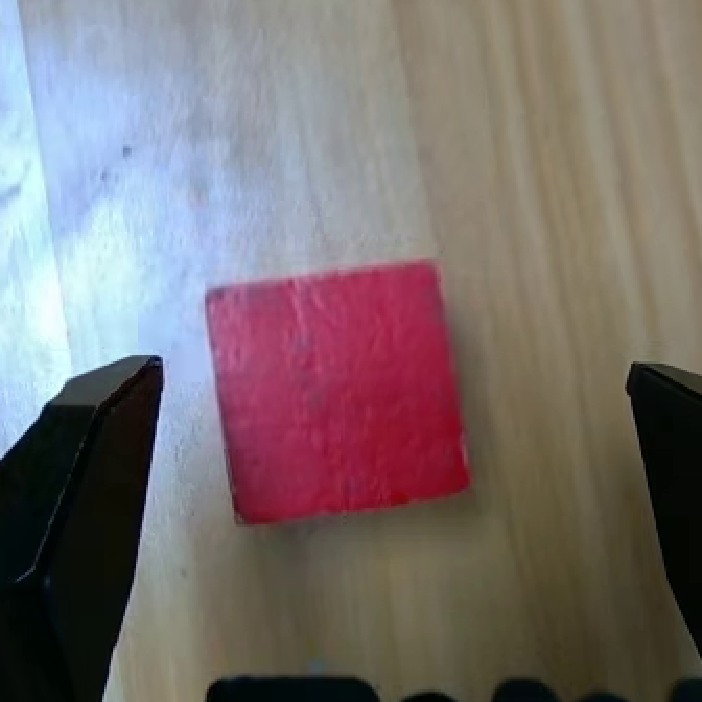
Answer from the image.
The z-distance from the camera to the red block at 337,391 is 13.7 cm.
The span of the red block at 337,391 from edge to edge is 4.0 cm.
